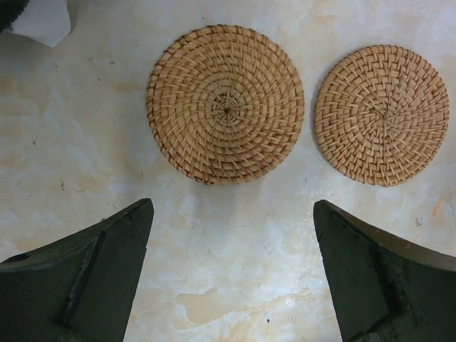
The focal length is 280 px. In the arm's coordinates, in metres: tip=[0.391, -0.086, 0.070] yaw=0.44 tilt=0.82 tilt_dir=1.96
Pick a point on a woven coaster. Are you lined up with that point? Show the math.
Woven coaster: pixel (225, 102)
Where the gripper would land if lowered straight down: (230, 194)
Gap right in the picture: about -0.003 m
Gap up in the picture: about 0.063 m
Picture right, in the arm's axes = (cos(yaw), sin(yaw)) = (cos(0.44), sin(0.44)) = (0.905, 0.426)
Picture up, in the arm's axes = (-sin(yaw), cos(yaw)) = (-0.426, 0.905)
Move = gap right * picture right + gap up * picture up = -0.003 * (0.905, 0.426) + 0.063 * (-0.426, 0.905) = (-0.030, 0.056) m
New position = tip + move = (0.391, -0.086) + (-0.030, 0.056) = (0.361, -0.030) m
Length of the move = sqrt((-0.030)^2 + 0.056^2) = 0.064 m
Lined up (within 0.02 m)? 0.064 >= 0.02, so no
